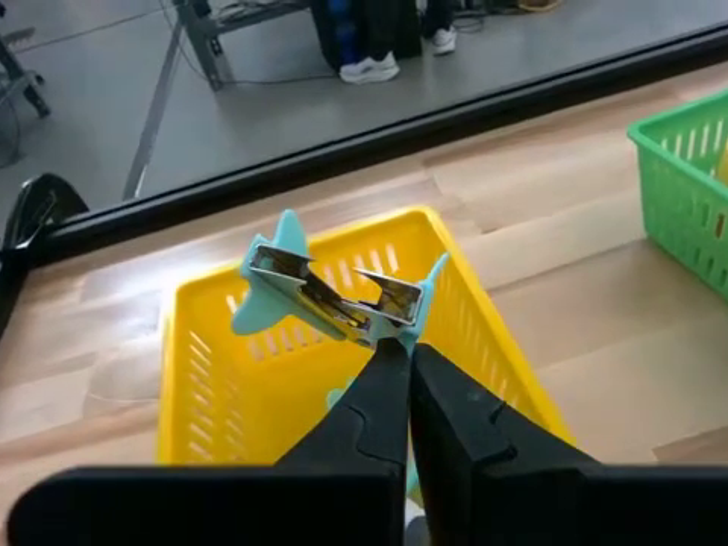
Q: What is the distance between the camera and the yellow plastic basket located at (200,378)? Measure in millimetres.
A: 203 millimetres
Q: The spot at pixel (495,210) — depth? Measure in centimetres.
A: 31.0 centimetres
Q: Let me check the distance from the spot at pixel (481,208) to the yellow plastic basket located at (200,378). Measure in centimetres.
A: 19.9 centimetres
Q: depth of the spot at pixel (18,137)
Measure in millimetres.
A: 2737 millimetres
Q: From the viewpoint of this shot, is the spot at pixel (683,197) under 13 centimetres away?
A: No
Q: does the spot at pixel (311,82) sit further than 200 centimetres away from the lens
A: Yes
